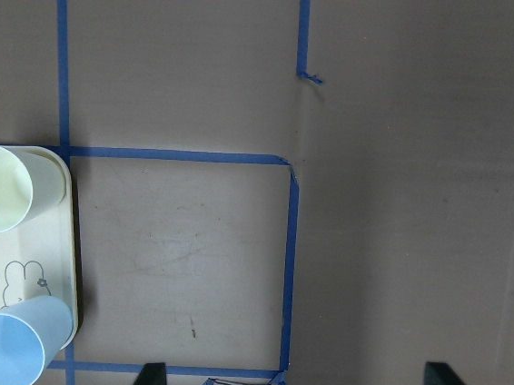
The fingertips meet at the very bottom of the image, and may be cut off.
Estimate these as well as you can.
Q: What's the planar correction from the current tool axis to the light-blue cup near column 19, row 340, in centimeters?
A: Left 27.5 cm, down 10.1 cm.
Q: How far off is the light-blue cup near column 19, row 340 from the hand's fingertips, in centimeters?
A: Approximately 39.9 cm.
